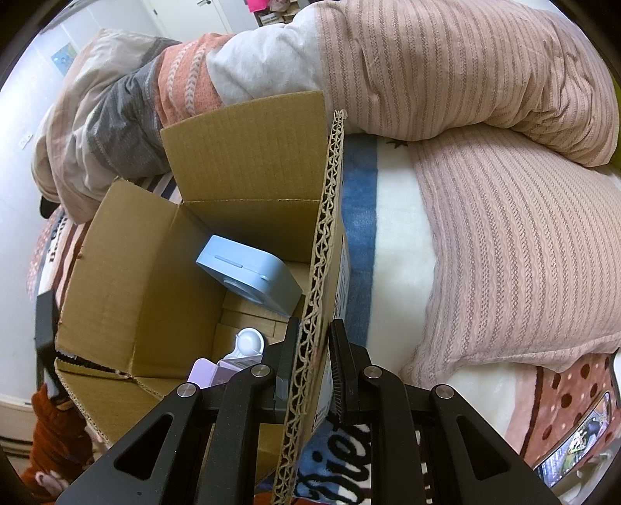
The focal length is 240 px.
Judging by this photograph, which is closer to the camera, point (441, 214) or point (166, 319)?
point (166, 319)

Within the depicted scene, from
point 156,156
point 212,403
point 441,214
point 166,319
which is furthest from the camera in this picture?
point 156,156

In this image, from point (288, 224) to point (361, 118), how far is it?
6.08 inches

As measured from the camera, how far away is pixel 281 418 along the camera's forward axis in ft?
0.214

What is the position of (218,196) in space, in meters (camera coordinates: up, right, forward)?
(0.053, -0.070, 0.169)

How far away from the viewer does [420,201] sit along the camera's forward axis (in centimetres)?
24.6

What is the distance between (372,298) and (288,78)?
234 mm

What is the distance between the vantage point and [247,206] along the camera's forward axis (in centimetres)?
17.0

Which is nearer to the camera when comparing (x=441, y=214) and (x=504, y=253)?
(x=504, y=253)

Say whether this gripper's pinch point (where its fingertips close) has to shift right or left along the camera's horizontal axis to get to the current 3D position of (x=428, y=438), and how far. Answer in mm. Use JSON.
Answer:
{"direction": "right", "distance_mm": 38}

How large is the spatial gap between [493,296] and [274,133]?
0.176 meters

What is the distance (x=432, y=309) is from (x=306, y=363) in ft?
0.493

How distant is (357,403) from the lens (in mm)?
67

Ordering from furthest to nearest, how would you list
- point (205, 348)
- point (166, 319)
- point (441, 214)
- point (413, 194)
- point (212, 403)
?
point (413, 194), point (205, 348), point (441, 214), point (166, 319), point (212, 403)

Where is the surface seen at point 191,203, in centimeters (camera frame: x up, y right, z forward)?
(5.2, -10.0, 18.1)

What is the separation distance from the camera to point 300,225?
0.582ft

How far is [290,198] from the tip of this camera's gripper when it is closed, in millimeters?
86

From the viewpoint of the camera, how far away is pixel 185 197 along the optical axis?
179 mm

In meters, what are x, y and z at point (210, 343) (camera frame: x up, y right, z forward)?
(-0.085, -0.108, 0.235)

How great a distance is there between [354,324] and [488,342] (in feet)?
0.396

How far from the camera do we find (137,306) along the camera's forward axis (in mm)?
149

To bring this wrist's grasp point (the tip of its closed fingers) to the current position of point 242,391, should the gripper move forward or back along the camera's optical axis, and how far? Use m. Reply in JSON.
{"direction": "back", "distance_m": 0.061}

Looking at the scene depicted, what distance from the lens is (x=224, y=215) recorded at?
0.188m

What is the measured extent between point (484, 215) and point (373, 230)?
0.119 meters

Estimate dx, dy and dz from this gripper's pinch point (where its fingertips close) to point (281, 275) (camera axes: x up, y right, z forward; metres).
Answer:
(0.029, -0.022, 0.048)

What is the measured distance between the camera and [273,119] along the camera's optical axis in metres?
0.117

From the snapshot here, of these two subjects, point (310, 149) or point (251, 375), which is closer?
point (251, 375)
